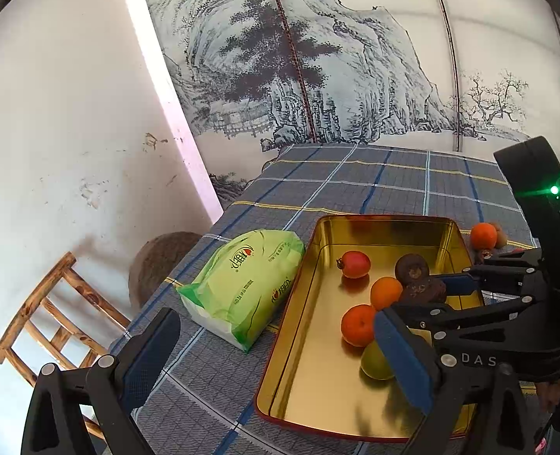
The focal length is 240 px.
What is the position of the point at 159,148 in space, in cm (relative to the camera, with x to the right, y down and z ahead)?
(-48.9, -33.0, 85.7)

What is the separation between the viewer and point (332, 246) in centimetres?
31.4

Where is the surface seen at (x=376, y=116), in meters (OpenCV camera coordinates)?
(0.302, -0.351, 0.651)

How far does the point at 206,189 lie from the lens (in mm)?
1068

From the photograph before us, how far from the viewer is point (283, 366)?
0.587 feet

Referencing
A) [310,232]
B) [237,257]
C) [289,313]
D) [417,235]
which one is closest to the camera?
[289,313]

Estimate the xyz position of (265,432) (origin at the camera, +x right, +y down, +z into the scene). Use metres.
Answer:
(-0.011, 0.171, 0.147)

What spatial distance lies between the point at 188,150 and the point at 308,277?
2.993ft

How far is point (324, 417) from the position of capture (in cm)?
15.0

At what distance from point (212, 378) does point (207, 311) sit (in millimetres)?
73

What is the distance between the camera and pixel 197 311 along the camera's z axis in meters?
0.223

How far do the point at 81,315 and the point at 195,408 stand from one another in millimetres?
708

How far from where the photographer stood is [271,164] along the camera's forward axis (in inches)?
25.33

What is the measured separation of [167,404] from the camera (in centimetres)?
17.6

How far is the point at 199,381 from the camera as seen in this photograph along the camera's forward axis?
197mm

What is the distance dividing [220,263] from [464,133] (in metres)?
0.807

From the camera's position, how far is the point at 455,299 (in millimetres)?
199

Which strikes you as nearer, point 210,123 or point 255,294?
point 255,294

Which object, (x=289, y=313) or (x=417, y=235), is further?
(x=417, y=235)

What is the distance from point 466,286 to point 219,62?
34.97 inches

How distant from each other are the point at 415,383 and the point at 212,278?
7.81 inches

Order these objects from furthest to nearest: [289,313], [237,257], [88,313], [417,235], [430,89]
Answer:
[88,313]
[430,89]
[417,235]
[237,257]
[289,313]

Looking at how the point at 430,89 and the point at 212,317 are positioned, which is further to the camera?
the point at 430,89
